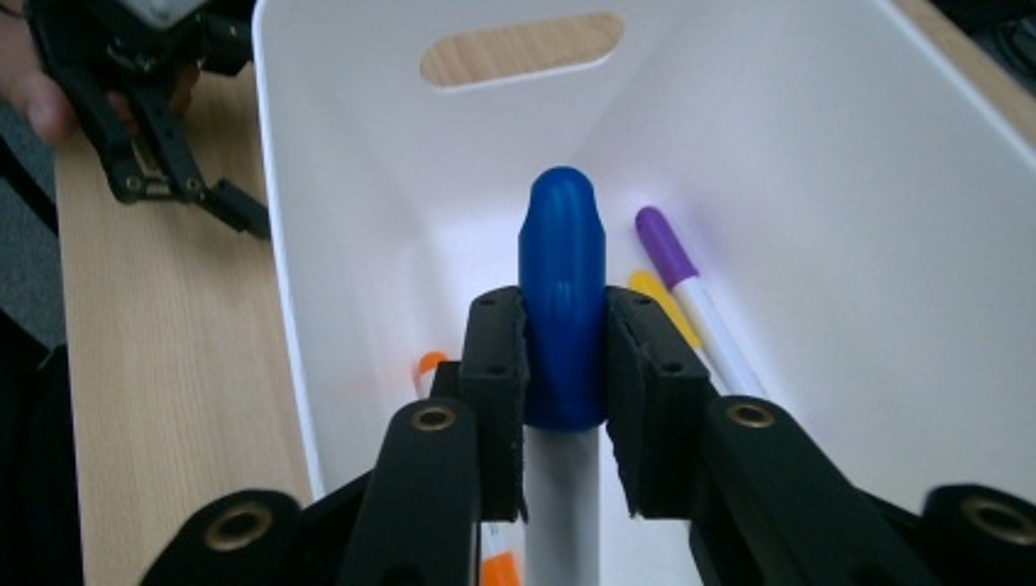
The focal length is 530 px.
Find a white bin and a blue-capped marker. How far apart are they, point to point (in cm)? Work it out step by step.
White bin: at (778, 118), depth ≈ 20.6 cm
Blue-capped marker: at (563, 230), depth ≈ 9.8 cm
Gap across the image ≈ 10.9 cm
Depth gap = 20.6 - 9.8 = 10.8 cm
Distance = sqrt(gap across the image^2 + depth gap^2) = sqrt(10.9^2 + 10.8^2) = 15.3 cm
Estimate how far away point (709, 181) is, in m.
0.25
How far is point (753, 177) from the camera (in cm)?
22.9
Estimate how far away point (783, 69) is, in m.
0.20
